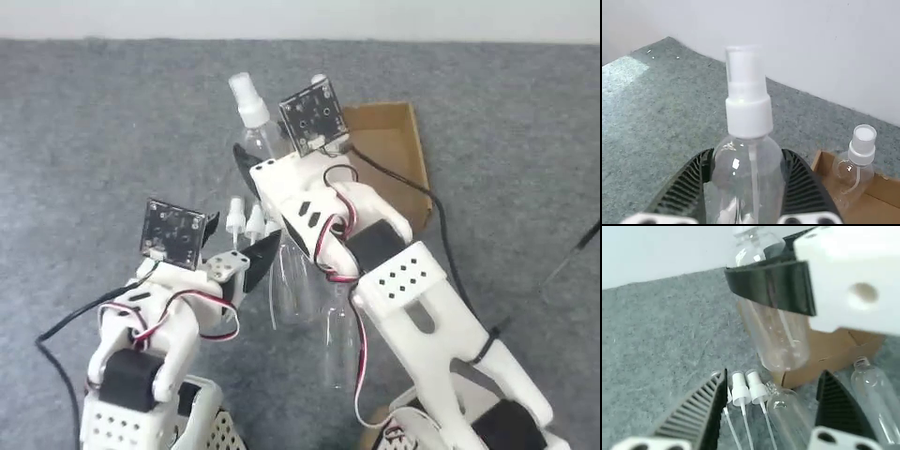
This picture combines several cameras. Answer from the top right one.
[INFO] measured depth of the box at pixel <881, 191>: 32 cm
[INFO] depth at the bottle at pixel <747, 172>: 11 cm
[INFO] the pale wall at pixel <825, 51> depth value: 44 cm
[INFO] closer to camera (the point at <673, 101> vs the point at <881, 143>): the point at <881, 143>
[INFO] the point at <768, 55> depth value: 53 cm
